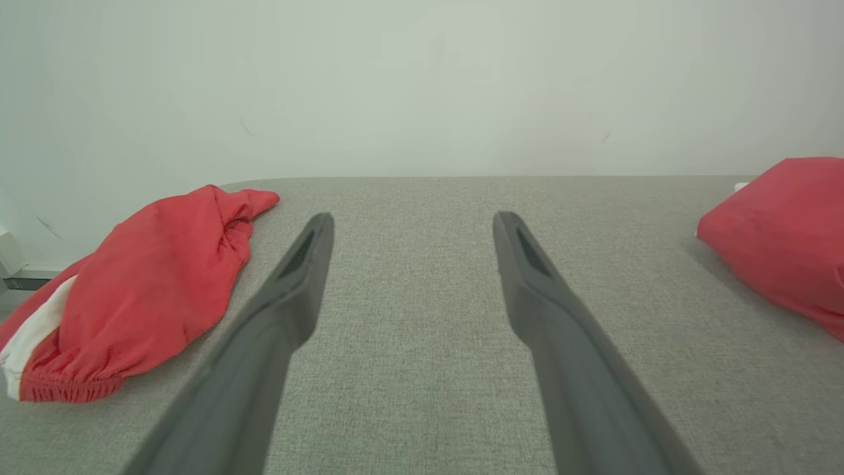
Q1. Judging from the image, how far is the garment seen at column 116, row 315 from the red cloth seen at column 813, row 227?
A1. 433 millimeters.

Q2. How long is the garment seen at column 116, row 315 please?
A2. 263 millimeters.

